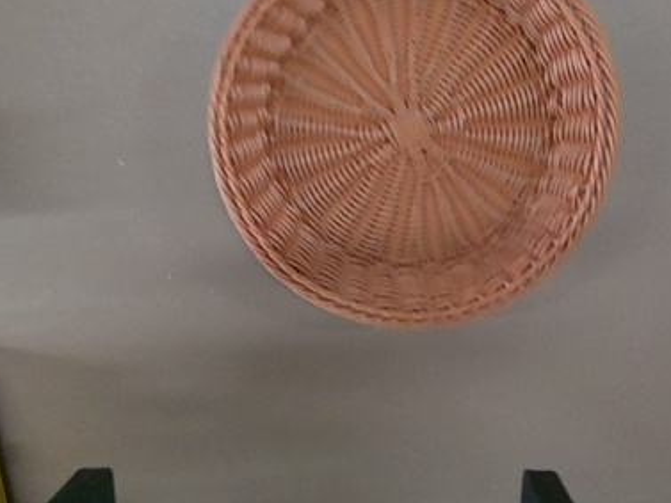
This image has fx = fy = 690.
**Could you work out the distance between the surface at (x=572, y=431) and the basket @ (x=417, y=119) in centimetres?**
about 30.6 centimetres

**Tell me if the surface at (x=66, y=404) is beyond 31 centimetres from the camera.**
yes

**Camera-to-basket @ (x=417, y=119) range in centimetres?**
about 53.0 centimetres

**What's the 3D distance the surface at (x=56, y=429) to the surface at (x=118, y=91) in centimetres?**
about 30.0 centimetres

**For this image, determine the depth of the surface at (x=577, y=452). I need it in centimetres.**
about 60.0 centimetres

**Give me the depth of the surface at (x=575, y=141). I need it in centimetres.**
about 50.6 centimetres

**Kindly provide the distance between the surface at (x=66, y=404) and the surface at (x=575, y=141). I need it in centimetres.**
about 47.9 centimetres

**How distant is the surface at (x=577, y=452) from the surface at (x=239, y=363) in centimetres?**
about 30.9 centimetres

